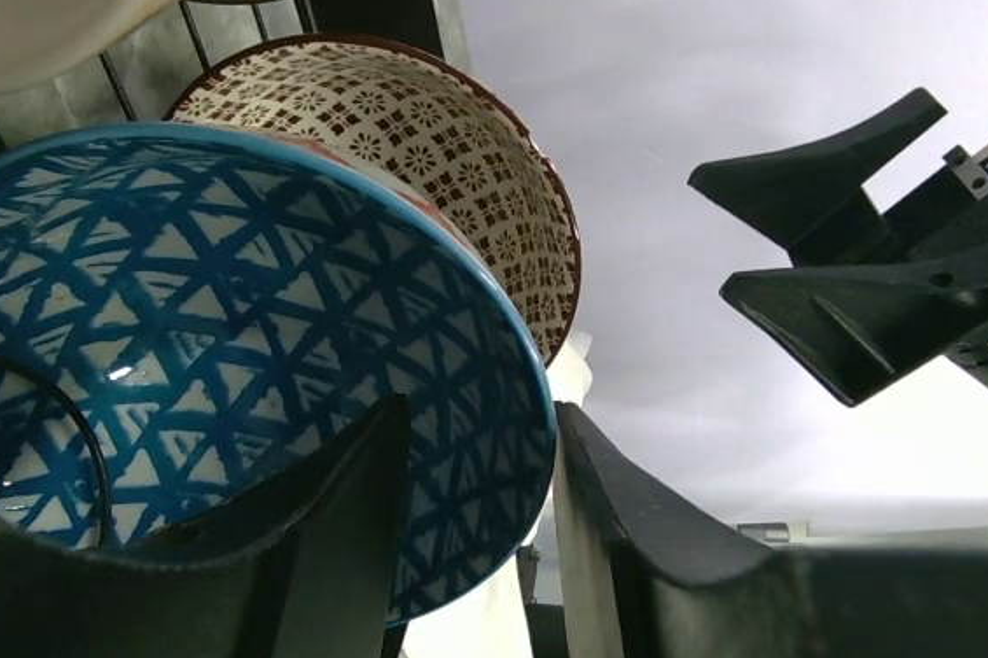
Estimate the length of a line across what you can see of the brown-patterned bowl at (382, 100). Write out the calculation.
Physical size ≈ 9.3 cm
Opposite edges: (245, 51), (579, 266)
Size in the image = √((579 - 245)² + (266 - 51)²) = 397 px
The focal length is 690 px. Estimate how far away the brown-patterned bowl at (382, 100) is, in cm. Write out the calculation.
Distance = focal length × physical size / size in the image = 690 × 9.3 / 397 = 16.2 cm
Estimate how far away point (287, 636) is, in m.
0.07
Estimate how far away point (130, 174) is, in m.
0.13
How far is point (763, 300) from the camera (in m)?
0.28
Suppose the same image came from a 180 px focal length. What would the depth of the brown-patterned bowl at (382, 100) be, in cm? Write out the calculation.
Distance = focal length × physical size / size in the image = 180 × 9.3 / 397 = 4.2 cm
